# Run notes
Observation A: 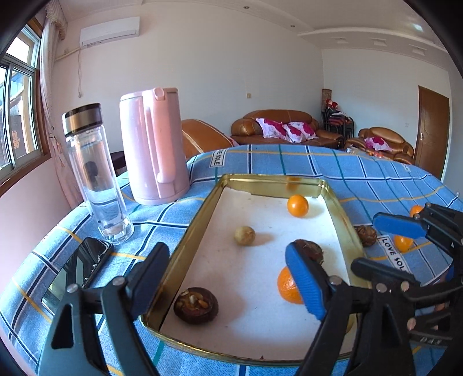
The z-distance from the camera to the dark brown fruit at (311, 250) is 17.1 centimeters.
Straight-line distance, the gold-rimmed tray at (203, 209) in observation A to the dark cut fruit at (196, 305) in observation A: 13.1 centimeters.
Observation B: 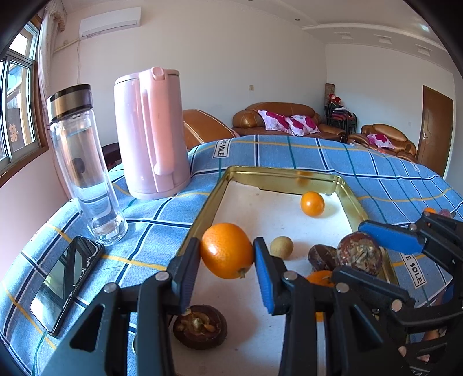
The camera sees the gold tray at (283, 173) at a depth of 27.7 centimeters.
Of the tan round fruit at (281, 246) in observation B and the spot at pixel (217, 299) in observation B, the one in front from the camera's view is the spot at pixel (217, 299) in observation B.
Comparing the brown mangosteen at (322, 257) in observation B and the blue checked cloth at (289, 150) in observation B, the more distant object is the blue checked cloth.
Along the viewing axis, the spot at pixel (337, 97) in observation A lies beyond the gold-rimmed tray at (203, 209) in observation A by 292.9 centimeters.
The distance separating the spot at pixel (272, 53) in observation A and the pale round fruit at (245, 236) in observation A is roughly 356.7 centimeters.
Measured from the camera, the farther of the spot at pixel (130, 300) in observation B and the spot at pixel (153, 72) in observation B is the spot at pixel (153, 72) in observation B.
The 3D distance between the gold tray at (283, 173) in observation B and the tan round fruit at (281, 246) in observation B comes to 14.4 centimeters.
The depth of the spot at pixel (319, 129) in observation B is 283.7 centimeters.
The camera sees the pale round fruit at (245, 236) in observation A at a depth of 22.0 centimeters.
